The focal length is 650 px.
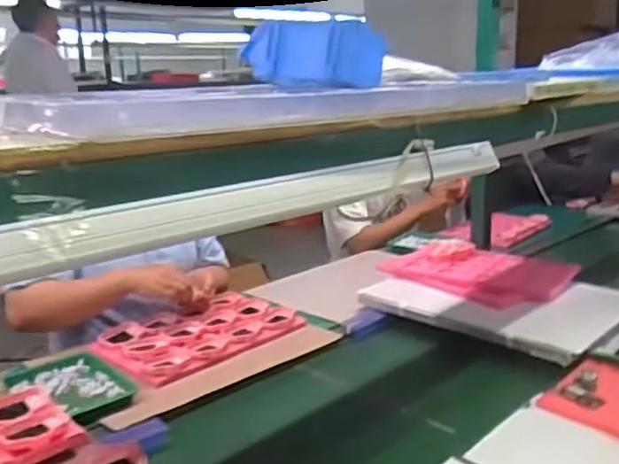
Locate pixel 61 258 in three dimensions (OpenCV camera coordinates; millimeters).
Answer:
(-160, 17, 422)

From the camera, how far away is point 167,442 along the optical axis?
3.101 feet

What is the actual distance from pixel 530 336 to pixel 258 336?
0.50 metres

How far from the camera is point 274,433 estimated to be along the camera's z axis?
3.211 ft

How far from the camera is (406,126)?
2.327 ft

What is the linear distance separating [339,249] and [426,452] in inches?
49.48

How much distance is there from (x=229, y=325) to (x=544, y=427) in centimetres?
62.1

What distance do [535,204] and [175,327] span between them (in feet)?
4.80

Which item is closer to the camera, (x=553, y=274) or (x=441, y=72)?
(x=441, y=72)

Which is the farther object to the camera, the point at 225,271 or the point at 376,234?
the point at 376,234

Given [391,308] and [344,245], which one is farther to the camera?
[344,245]

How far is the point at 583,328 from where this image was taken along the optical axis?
1199 millimetres

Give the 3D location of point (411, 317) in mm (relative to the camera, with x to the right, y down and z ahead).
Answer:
(205, 172, 1318)

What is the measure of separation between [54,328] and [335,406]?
1.961 ft

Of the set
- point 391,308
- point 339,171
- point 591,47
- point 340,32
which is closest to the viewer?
point 339,171

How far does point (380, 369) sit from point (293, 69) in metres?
0.57

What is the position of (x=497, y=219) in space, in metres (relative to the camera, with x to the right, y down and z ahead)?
(0.590, -0.040, 2.056)

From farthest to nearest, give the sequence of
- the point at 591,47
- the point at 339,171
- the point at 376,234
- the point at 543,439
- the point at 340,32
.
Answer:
the point at 376,234 → the point at 591,47 → the point at 543,439 → the point at 340,32 → the point at 339,171

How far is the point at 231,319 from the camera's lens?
4.377 feet

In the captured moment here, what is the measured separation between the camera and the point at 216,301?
1.43 meters

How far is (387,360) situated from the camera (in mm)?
1191

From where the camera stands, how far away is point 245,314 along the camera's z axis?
1356 mm

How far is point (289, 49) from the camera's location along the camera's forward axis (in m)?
0.85
